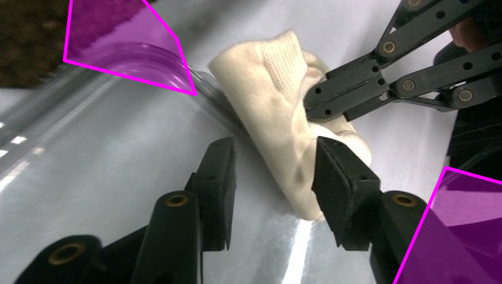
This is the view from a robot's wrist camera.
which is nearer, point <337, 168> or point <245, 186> Point <337, 168> is nearer the lens.
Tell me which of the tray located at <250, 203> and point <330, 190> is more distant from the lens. That's the tray located at <250, 203>.
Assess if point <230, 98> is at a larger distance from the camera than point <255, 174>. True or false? false
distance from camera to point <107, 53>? 4.3 inches or so.
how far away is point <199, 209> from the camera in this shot It's roughly 2.7 inches from the lens.
